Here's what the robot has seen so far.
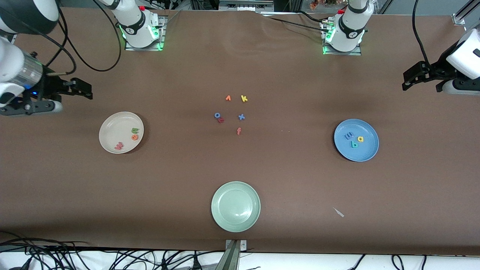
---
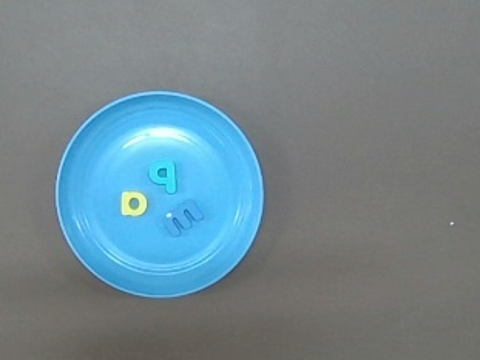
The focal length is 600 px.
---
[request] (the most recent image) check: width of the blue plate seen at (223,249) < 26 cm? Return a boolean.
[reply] true
